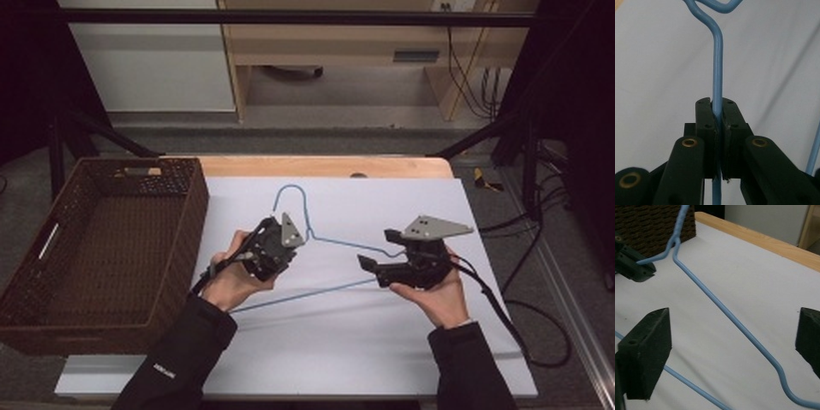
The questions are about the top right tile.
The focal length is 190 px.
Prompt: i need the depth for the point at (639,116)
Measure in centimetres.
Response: 22.9 cm

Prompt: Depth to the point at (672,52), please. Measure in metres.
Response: 0.253 m

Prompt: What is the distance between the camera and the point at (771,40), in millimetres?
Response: 233 mm

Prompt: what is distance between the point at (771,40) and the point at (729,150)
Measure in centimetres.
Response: 19.0 cm

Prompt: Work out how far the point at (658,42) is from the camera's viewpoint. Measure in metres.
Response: 0.264 m

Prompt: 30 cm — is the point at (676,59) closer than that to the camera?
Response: Yes

